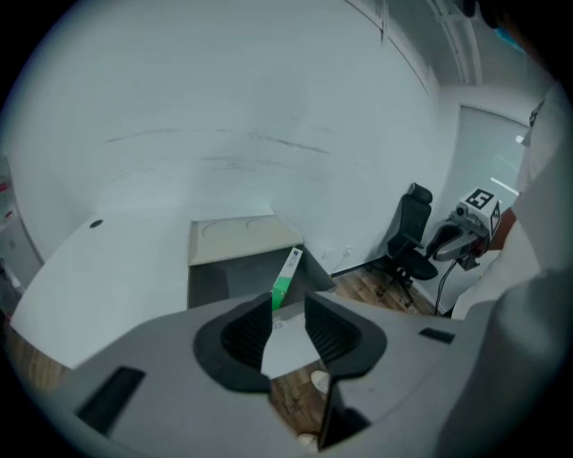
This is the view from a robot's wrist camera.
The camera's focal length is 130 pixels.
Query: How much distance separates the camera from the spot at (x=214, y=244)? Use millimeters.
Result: 226 mm
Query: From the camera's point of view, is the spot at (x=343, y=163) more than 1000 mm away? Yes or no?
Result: no
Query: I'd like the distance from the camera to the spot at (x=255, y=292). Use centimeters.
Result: 24.0 cm
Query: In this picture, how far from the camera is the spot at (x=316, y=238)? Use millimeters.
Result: 899 mm
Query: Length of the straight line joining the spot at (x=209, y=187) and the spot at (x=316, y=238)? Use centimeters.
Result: 69.3 cm
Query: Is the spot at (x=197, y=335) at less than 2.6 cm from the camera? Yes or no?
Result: no
